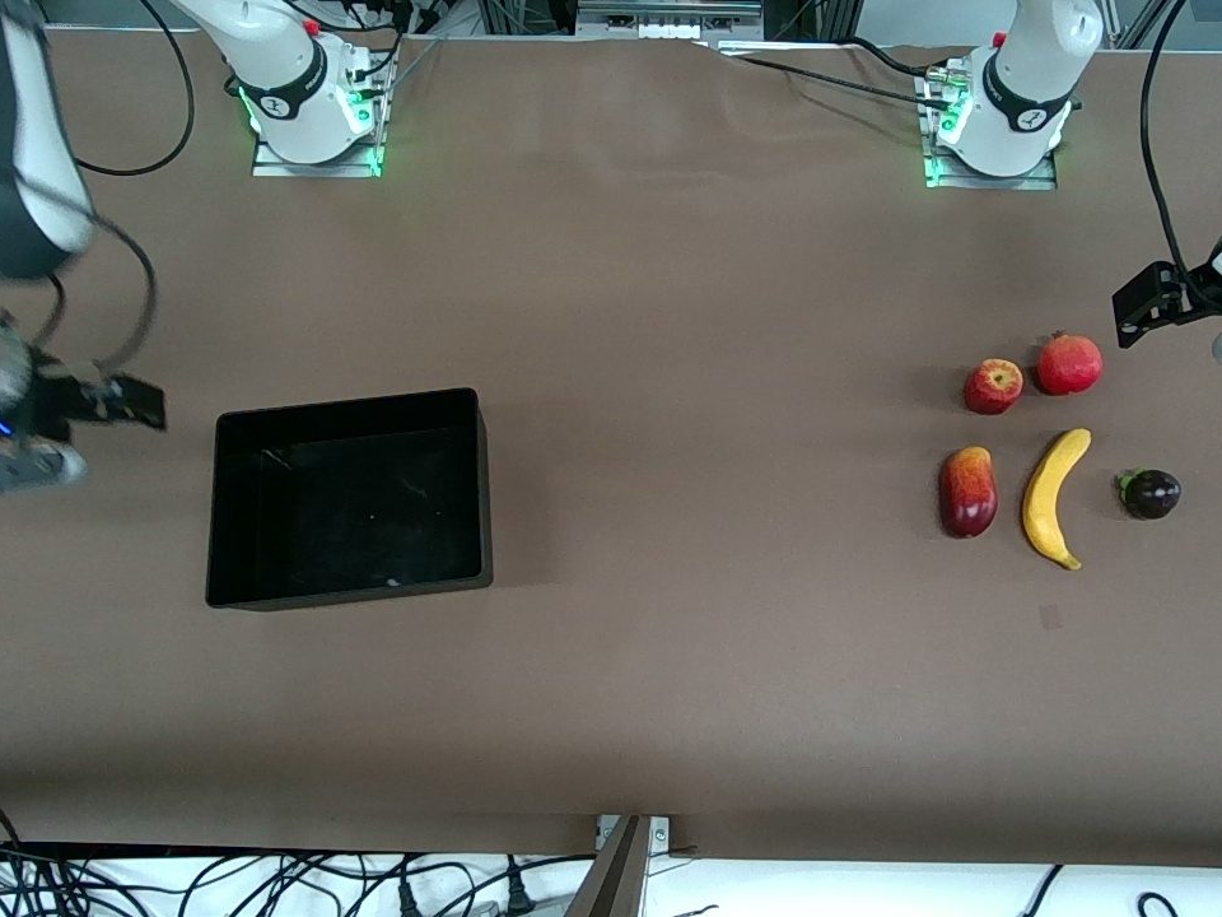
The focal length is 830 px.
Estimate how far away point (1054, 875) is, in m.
0.95
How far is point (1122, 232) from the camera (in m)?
1.22
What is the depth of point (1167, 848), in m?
0.96
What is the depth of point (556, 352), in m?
1.16
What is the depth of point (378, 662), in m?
1.03
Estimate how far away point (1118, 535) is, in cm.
107.9
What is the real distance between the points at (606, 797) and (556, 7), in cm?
216.5
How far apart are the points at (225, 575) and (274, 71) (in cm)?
67.1
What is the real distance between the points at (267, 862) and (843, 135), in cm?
125.3
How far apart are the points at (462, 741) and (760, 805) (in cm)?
36.1
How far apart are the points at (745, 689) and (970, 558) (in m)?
0.34
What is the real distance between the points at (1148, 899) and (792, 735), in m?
0.44
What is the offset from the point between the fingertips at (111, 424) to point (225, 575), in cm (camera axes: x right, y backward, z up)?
1.5, -19.1, -17.4
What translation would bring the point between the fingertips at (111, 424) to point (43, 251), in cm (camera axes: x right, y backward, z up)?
12.0, 25.5, 10.6
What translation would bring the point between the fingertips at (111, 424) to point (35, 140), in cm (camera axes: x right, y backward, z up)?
11.7, 26.0, 17.8
